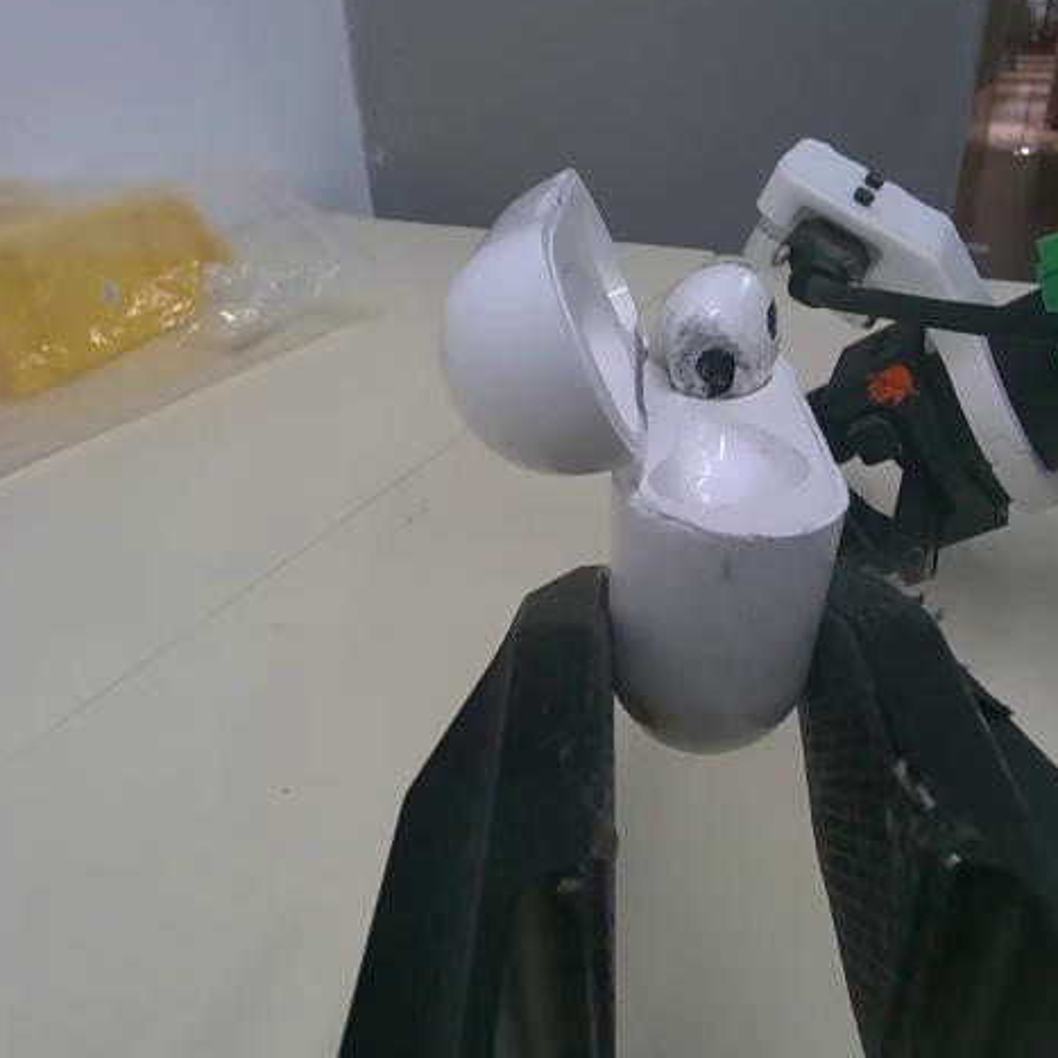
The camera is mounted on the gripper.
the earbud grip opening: 1.1 cm
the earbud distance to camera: 8.0 cm
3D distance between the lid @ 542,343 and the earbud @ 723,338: 1.9 cm
